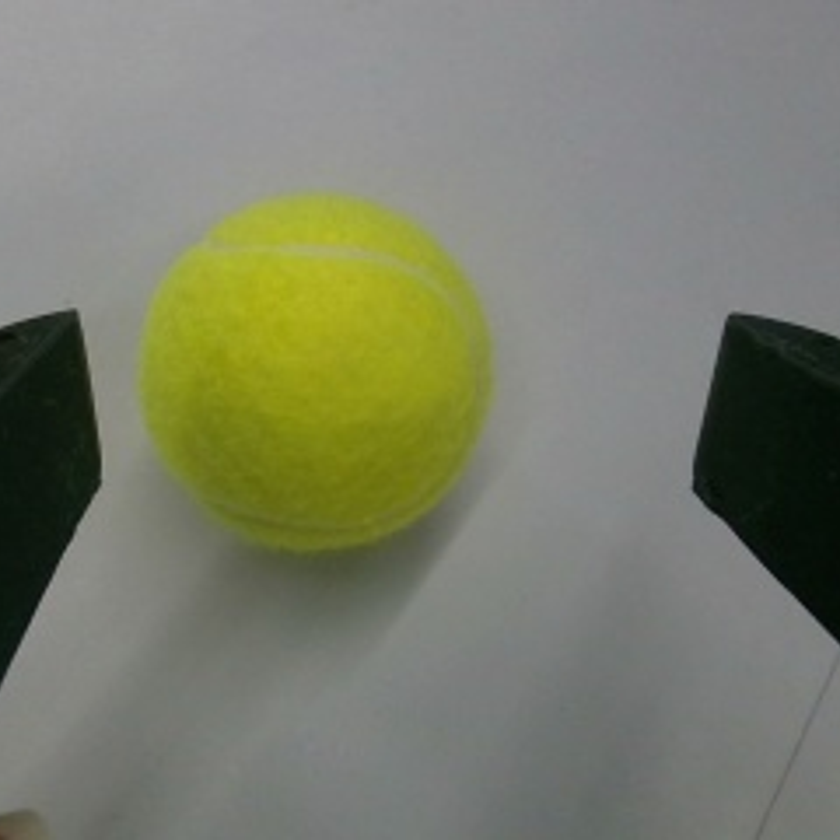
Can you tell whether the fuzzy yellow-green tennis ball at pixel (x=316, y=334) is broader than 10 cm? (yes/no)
No
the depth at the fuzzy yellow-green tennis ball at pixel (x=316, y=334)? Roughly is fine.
Approximately 12 cm.
